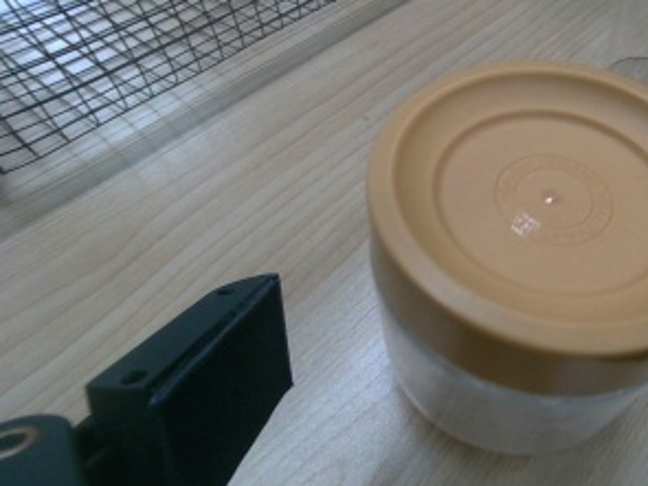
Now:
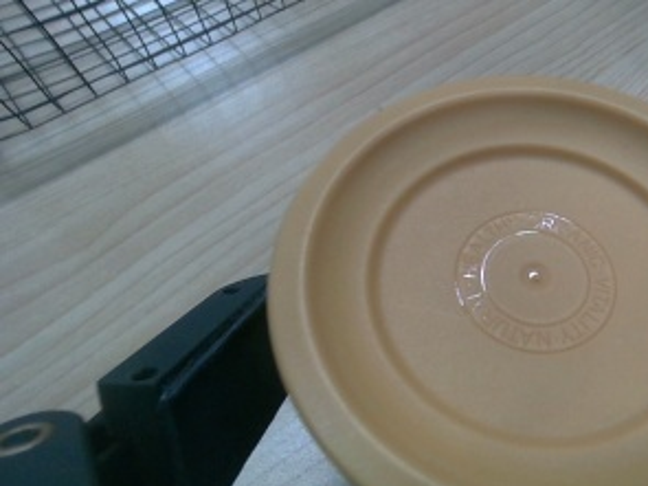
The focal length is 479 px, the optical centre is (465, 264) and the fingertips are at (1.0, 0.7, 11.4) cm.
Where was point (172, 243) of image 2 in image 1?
[194, 247]
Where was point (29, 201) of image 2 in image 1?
[45, 225]
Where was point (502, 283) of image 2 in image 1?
[531, 204]
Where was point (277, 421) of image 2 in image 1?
[316, 387]
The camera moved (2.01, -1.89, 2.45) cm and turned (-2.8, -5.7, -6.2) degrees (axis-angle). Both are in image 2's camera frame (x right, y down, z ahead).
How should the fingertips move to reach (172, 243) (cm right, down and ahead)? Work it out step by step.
In image 1: (194, 247)
Lens distortion: small
With the camera's turn undone = (194, 247) rotated by (2.8, 5.7, 6.2) degrees = (257, 200)
Disparity in x = 257 - 172 = 85 px
Pixels from centre = 257 - 465 = -208 px
Depth = (focal length · move right - pixels from centre · move ahead) / disparity = (479 · 2.01 - (-208) · 2.45) / 85 = (962.79 - (-509.6)) / 85 = 1472.39 / 85 = 17.3 cm
Right of the camera = (x - centre x) · depth / focal length = (172 - 465) · 17.3 / 479 = -10.6 cm
Down from the camera = (y - centre y) · depth / focal length = (243 - 264) · 17.3 / 479 = -0.8 cm
Offset = (right, down, depth) - fingertips = (-10.6, -0.8, 17.3) - (1.0, 0.7, 11.4) = (-11.6, -1.5, 5.9) cm
Would closing now pinch that exact spot? no
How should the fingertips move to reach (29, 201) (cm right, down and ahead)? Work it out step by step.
In image 1: (45, 225)
Lens distortion: small
With the camera's turn undone = (45, 225) rotated by (2.8, 5.7, 6.2) degrees = (127, 166)
Disparity in x = 127 - 29 = 98 px
Pixels from centre = 127 - 465 = -338 px
Depth = (focal length · move right - pixels from centre · move ahead) / disparity = (479 · 2.01 - (-338) · 2.45) / 98 = (962.79 - (-828.1)) / 98 = 1790.89 / 98 = 18.3 cm
Right of the camera ≈ -16.9 cm
Down from the camera ≈ -2.4 cm
Offset = (right, down, depth) - fingertips = (-16.9, -2.4, 18.3) - (1.0, 0.7, 11.4) = (-17.9, -3.1, 6.9) cm
Would closing now pinch that exact spot? no
